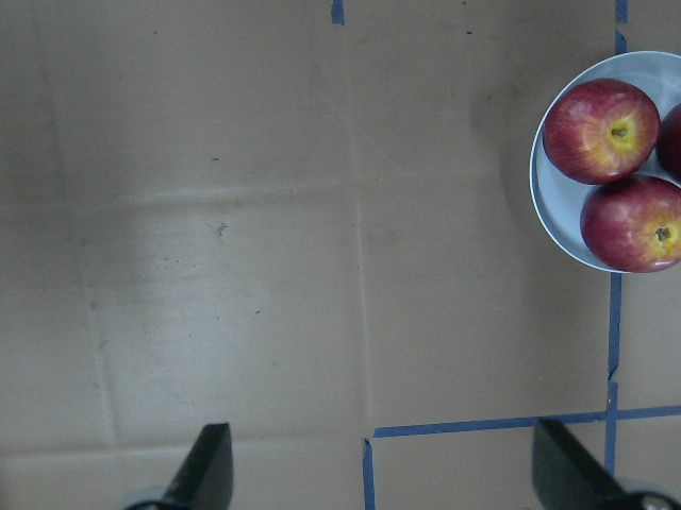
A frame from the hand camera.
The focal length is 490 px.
sensor-to-spot at x=147, y=345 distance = 45.6 cm
3D distance between the spot at x=666, y=368 and the spot at x=484, y=469 = 19.7 cm
sensor-to-spot at x=160, y=124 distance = 42.2 cm
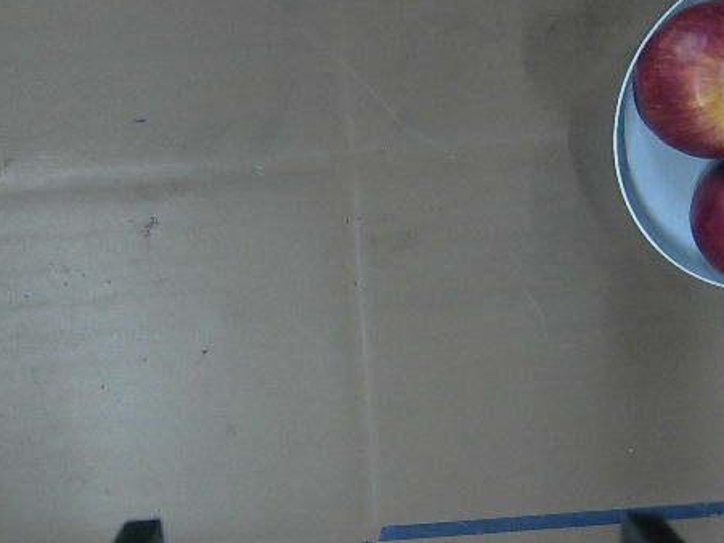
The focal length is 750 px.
sensor-to-spot at x=126, y=309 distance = 44.1 cm
3D distance between the spot at x=211, y=111 and the spot at x=663, y=2 = 26.3 cm
sensor-to-spot at x=211, y=111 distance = 42.4 cm
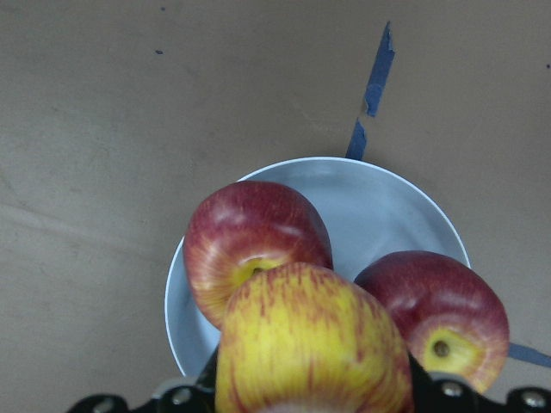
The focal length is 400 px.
sensor-to-spot at x=421, y=220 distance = 23.6 cm
3D distance between the spot at x=35, y=285 and the spot at x=421, y=220 = 24.5 cm
sensor-to-spot at x=35, y=285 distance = 25.7 cm
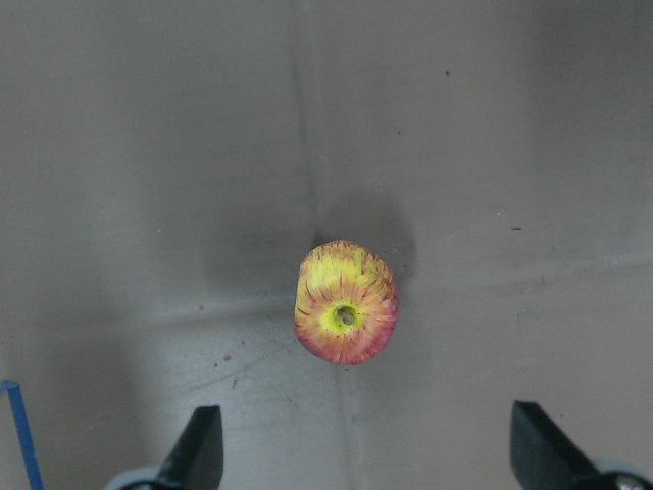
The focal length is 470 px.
sensor-to-spot at x=467, y=96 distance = 31.0 cm
3D distance between the spot at x=41, y=453 and the spot at x=219, y=283 = 18.6 cm
sensor-to-spot at x=10, y=309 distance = 33.3 cm
